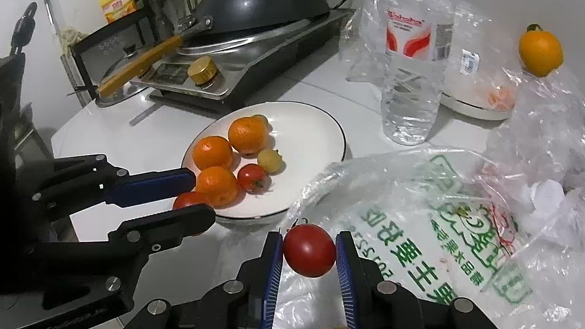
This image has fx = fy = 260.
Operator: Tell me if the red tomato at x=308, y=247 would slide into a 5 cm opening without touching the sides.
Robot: yes
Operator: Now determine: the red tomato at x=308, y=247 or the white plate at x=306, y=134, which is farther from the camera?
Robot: the white plate
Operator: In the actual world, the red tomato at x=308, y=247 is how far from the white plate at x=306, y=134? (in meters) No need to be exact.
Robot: roughly 0.20 m
